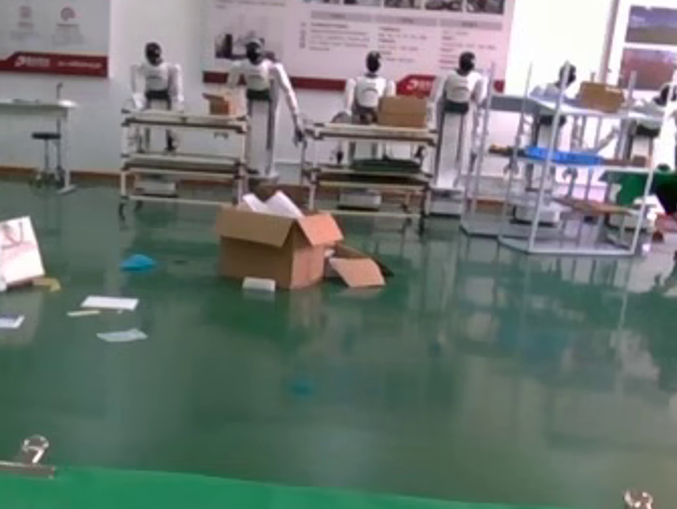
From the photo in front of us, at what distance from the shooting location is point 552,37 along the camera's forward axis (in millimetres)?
6773

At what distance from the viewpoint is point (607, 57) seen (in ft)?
22.320

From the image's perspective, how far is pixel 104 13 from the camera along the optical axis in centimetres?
647.0

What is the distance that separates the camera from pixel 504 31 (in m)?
6.732

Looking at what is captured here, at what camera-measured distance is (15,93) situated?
263.03 inches

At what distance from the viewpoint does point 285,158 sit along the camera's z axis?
21.446 ft

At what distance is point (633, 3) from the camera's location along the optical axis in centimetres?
670.9

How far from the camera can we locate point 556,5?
22.094 ft
